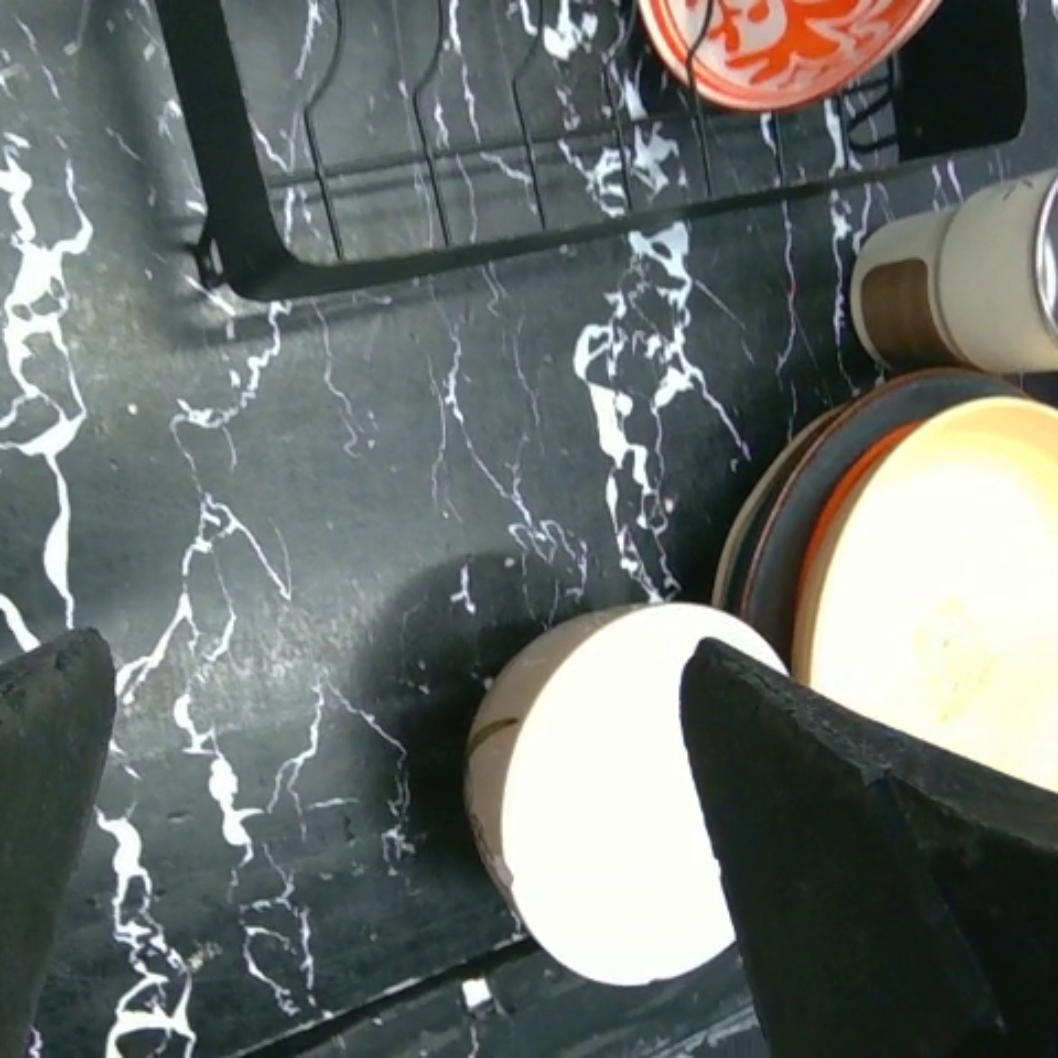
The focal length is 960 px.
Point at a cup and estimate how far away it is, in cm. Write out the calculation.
Location: (1008, 285)
Opposite edges: (1010, 181), (1010, 371)
Size in the image = 371 - 181 = 190 px
Physical size ≈ 6.7 cm
Depth = focal length · physical size / size in the image = 960 · 6.7 / 190 = 33.9 cm
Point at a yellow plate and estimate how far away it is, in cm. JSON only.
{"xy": [981, 594], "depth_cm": 37.9}
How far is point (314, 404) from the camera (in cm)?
30.1
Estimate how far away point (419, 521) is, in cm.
31.9
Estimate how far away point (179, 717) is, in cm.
29.0
